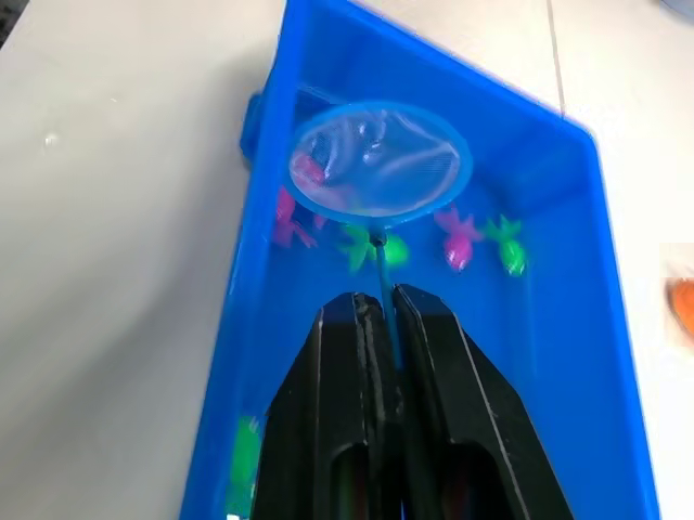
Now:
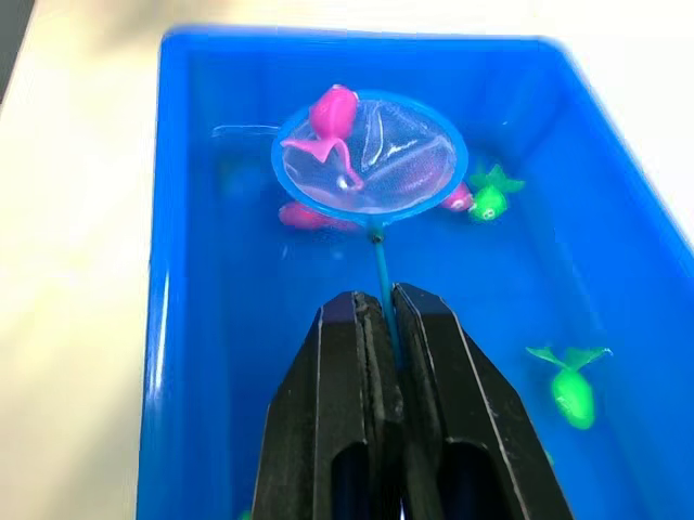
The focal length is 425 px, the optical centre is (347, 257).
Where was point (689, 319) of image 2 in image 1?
[611, 372]
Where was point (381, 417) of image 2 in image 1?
on the gripper
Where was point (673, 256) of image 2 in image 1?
[618, 322]
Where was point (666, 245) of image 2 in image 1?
[616, 312]
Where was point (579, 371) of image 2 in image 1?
hidden
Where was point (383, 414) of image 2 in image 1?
on the gripper
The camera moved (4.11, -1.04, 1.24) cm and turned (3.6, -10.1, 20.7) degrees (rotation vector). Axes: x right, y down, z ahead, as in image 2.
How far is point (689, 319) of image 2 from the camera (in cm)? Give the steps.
Same point in image 1: (611, 372)
Lens distortion: small
With the camera's turn undone = (611, 372) rotated by (-3.6, 10.1, -20.7) degrees = (767, 287)
Parallax in x = 767 - 689 = 78 px
Pixels from centre = 767 - 347 = 420 px
Depth = (focal length · move right - pixels from centre · move ahead) / parallax = (425 · 4.11 - 420 · 1.24) / 78 = (1746.75 - 520.8) / 78 = 1225.95 / 78 = 15.7 cm
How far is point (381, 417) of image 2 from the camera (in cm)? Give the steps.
Same point in image 1: it moves with the camera, so can't triangulate
Depth ≈ 6.1 cm
